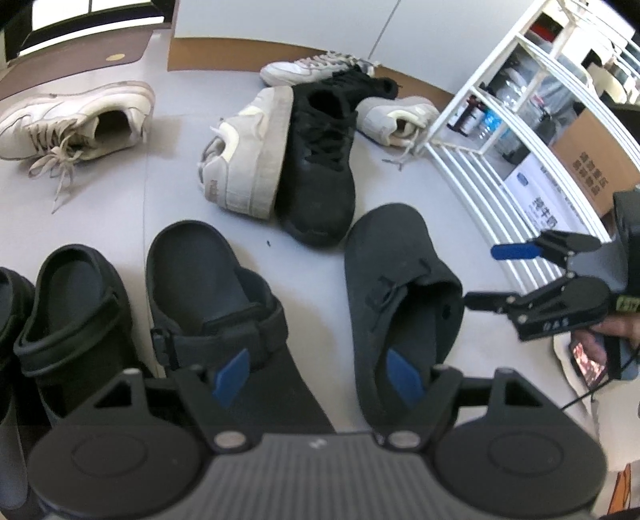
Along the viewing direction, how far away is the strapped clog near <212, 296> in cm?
26.3

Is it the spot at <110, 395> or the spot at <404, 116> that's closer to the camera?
spot at <110, 395>

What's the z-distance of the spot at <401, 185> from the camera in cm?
51.5

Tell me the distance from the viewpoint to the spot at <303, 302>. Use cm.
32.9

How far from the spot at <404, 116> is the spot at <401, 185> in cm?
14.9

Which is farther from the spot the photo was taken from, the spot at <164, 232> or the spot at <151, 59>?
spot at <151, 59>

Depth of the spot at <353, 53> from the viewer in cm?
59.0

